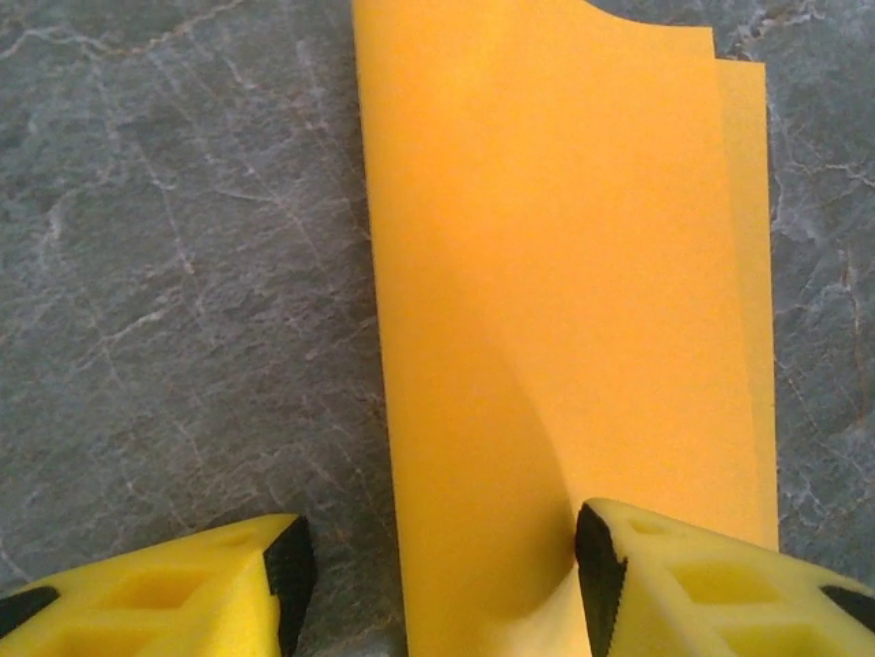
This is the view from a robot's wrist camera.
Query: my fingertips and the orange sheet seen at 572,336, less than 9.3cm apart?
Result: yes
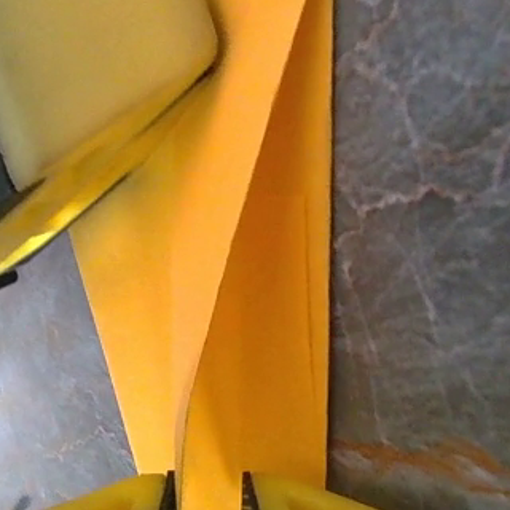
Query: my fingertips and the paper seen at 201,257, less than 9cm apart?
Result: yes
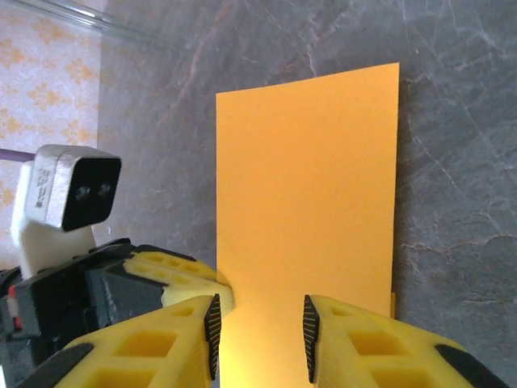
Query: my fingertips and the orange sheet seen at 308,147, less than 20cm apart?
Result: yes
